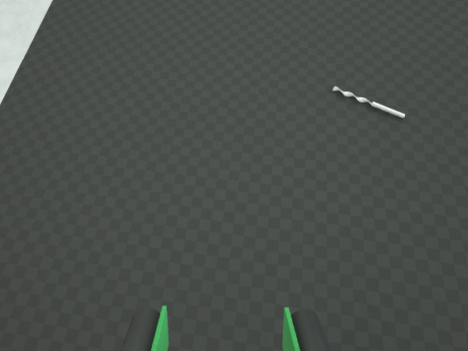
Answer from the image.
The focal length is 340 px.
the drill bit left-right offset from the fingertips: 14.2 cm to the right.
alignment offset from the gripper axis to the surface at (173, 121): 5.0 cm to the left and 3.7 cm up.
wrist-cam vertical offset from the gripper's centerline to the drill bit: 5.5 cm up.
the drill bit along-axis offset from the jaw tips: 23.0 cm.
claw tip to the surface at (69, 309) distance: 19.2 cm.
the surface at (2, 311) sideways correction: 17.3 cm to the left.
